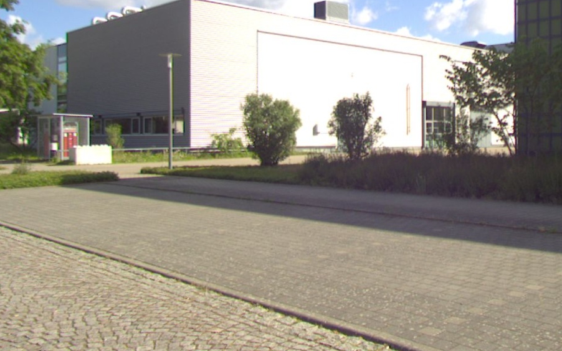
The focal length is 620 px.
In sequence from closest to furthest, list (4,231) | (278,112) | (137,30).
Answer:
(4,231), (278,112), (137,30)

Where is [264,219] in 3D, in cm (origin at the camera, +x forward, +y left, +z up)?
(1005, 24, -68)

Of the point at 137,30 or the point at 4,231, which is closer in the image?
the point at 4,231

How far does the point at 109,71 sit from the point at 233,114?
10.8 metres

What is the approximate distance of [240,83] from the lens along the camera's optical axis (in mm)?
36610

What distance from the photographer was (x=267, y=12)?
37564 millimetres

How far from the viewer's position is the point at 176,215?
11.0m

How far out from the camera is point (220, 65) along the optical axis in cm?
3571

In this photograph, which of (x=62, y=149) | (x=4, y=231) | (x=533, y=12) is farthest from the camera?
(x=62, y=149)

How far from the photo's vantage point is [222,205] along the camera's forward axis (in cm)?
1221

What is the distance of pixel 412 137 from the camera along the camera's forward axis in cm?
4690

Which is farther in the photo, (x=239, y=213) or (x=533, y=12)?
(x=533, y=12)

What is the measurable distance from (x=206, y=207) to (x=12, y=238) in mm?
3551

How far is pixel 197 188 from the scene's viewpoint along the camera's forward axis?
51.4 feet

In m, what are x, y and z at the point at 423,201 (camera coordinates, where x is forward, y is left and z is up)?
(11.44, -2.67, -0.47)

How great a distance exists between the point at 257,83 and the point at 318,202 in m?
26.1

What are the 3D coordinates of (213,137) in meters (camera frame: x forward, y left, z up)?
(34.39, 3.59, 2.03)

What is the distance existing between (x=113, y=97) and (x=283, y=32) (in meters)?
12.1

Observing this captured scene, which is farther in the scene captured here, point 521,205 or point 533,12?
point 533,12

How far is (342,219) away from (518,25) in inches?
489

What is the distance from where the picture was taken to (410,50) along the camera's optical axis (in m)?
46.4

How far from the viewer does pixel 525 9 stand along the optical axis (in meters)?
18.7

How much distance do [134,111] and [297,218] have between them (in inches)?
1235
